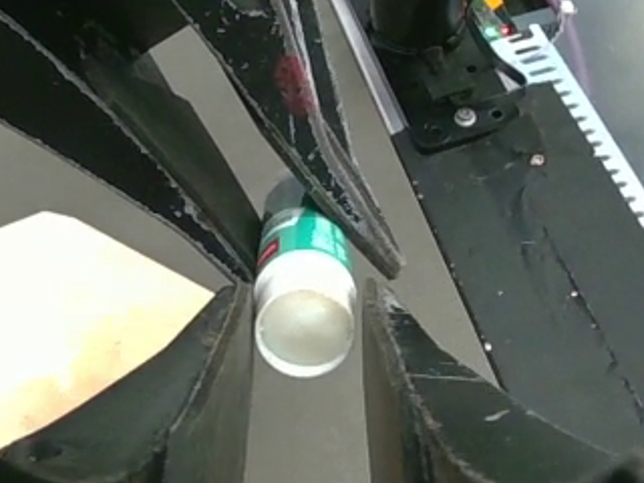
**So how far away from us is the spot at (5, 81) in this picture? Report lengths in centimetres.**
12.9 cm

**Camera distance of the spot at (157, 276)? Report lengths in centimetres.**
45.9 cm

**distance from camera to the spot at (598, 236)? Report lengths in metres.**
0.457 m

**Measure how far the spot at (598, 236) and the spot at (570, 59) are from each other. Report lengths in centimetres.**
13.8 cm

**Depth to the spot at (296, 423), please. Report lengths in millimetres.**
417 mm

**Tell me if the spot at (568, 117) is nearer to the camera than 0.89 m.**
Yes

